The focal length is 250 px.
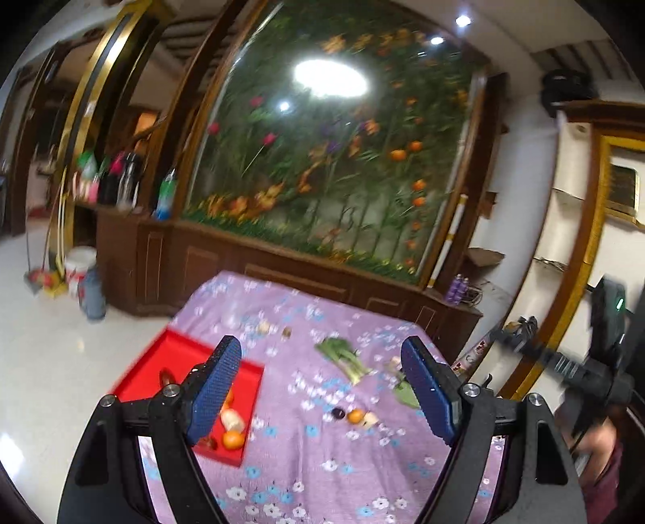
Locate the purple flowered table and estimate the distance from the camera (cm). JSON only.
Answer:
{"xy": [306, 452], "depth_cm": 34.7}

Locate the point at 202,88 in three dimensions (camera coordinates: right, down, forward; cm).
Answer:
(-85.7, -131.7, 126.2)

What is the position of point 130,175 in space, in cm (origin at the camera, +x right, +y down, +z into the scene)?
(-139.9, -70.3, 130.3)

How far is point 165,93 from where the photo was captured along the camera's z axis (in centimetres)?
168.3

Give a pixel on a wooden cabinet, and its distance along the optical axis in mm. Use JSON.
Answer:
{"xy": [282, 270], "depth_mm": 1579}

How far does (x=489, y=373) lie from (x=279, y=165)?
6.666ft

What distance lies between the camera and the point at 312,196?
152.9cm

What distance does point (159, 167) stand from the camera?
127.3 centimetres

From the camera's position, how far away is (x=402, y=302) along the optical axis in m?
1.763

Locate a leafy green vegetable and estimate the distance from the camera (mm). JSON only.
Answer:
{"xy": [343, 359], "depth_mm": 651}

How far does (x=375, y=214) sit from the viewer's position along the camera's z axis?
1645 mm

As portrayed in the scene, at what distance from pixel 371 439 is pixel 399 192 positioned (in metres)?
1.547

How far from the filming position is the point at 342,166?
1.479 m

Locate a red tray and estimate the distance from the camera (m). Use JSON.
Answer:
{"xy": [177, 355], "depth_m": 0.434}

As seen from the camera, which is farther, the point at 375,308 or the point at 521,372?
the point at 375,308

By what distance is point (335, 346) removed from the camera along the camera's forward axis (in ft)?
2.188

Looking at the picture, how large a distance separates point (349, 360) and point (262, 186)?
1.211 meters

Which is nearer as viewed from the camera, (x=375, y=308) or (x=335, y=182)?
(x=335, y=182)

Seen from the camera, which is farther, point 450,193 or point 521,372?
point 450,193

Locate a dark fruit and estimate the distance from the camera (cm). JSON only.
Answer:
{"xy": [338, 412], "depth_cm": 44.6}

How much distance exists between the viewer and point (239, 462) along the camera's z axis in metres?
0.265

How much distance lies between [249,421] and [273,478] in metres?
0.118
